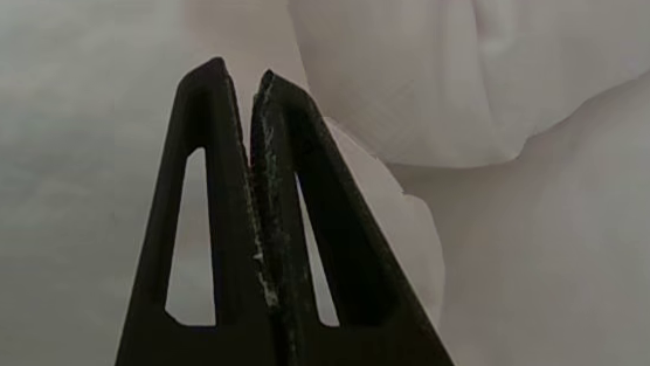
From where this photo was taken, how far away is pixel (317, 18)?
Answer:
roughly 251 mm
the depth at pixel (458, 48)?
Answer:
roughly 277 mm
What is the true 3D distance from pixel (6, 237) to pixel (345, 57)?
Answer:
roughly 130 mm
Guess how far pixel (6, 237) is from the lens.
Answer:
roughly 184 mm
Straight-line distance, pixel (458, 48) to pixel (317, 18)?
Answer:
roughly 56 mm
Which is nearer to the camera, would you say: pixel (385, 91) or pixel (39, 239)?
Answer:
pixel (39, 239)
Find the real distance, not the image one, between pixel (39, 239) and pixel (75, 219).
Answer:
roughly 12 mm
